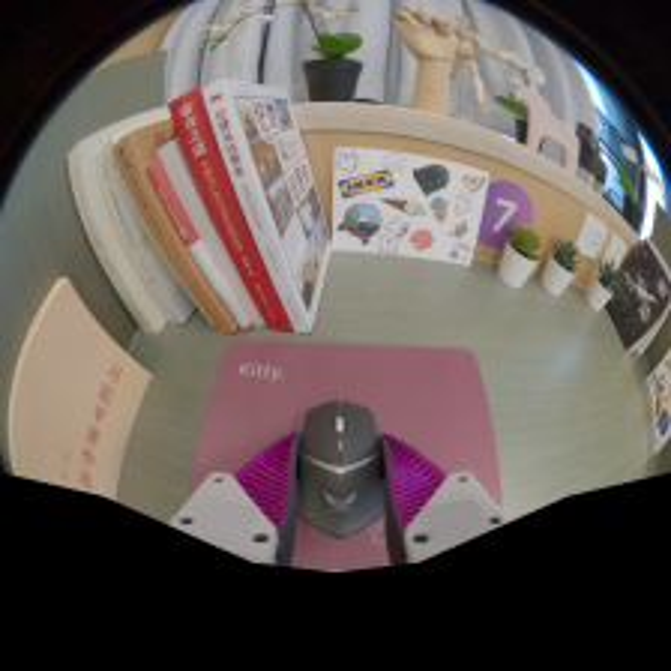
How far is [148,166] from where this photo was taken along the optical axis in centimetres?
12.7

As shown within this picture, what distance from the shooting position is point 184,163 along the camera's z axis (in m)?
0.14

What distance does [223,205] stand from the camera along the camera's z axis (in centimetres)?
16.5

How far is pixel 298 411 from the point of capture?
215mm

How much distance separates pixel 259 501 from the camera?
8.4 cm

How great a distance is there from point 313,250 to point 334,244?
0.09m

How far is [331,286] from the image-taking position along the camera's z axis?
32.0cm

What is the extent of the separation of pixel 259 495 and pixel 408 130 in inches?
14.53

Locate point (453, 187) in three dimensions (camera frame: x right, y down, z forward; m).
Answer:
(0.157, -0.196, 0.282)

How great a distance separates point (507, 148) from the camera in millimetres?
219

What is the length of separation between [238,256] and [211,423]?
0.15m

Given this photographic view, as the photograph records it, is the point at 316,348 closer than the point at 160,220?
No

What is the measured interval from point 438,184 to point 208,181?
27.8cm

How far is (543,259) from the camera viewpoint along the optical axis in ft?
1.10

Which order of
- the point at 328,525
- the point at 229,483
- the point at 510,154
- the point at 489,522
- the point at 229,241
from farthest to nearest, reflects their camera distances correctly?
the point at 510,154
the point at 229,241
the point at 328,525
the point at 229,483
the point at 489,522

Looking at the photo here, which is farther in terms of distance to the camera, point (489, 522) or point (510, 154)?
point (510, 154)

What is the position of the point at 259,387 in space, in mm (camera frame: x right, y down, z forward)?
(-70, 48, 229)

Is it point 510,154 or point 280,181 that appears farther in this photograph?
point 510,154

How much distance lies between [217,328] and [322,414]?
16.8 centimetres

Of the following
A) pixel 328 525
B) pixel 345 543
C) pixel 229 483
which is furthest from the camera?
pixel 345 543

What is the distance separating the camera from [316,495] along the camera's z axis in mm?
124

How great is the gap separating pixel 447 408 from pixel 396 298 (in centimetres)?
14.7

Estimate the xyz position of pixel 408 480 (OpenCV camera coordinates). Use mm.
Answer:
(32, 65, 100)
